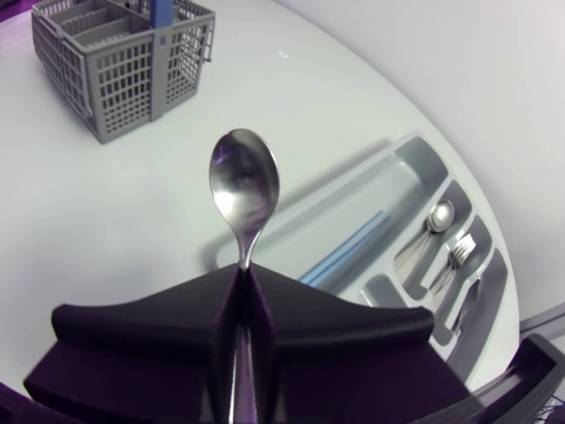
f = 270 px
The nearer to the camera, of the organizer at 417,159 and the steel spoon at 243,187, is the steel spoon.
The distance of the organizer at 417,159 from the steel spoon at 243,187 is about 14.4 inches.
Of point 453,319 and point 233,63, the shallower in depth is point 453,319.
From where the picture was taken, point 30,126 is about 7.8 inches away.
distance from point 30,126 to point 233,63 is roughly 12.5 inches
